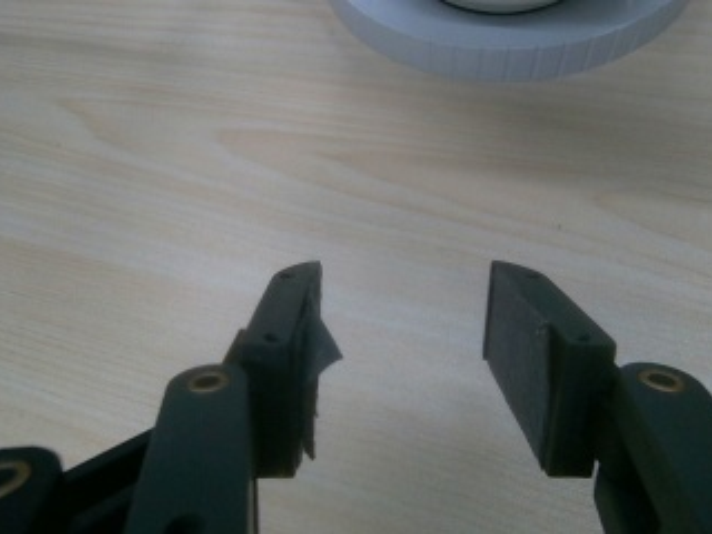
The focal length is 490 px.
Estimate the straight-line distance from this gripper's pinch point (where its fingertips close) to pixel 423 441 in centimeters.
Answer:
5.1

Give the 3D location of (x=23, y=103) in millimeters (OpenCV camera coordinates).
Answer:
(-153, -76, 223)

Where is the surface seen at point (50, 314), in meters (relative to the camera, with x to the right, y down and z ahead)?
(-0.108, 0.017, 0.171)

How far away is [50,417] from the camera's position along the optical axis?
6.09 inches

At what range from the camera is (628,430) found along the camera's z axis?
0.06 m

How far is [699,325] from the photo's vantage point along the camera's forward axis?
0.14 meters

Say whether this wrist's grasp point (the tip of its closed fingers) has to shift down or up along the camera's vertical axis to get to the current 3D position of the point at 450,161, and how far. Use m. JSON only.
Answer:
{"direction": "up", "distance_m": 0.045}

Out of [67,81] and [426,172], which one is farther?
[67,81]

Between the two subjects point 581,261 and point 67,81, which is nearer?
point 581,261

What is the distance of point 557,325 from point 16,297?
0.18 meters

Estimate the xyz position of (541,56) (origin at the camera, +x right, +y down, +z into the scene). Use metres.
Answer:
(0.070, -0.080, 0.182)

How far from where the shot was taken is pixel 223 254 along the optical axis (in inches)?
6.79

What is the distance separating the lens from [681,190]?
16.0 centimetres

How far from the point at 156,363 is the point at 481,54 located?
0.16 metres

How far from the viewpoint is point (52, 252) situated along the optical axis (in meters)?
0.18

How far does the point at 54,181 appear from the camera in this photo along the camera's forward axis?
19.9 centimetres

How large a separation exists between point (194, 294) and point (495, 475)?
0.363 feet

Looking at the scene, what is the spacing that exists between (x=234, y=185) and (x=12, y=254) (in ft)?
0.29

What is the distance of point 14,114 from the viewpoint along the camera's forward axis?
22.0cm

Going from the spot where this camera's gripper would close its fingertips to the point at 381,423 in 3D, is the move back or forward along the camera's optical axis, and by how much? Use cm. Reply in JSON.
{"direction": "forward", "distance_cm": 2.8}

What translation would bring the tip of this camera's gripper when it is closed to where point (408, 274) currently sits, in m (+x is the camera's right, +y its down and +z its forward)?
(0.008, -0.004, 0.048)

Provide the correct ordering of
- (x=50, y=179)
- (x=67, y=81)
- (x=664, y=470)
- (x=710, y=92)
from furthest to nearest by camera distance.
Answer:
(x=67, y=81)
(x=50, y=179)
(x=710, y=92)
(x=664, y=470)

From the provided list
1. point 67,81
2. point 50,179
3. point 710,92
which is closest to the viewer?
point 710,92

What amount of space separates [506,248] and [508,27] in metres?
0.09

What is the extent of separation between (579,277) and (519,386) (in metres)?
0.08

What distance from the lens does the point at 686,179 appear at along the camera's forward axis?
16.1cm
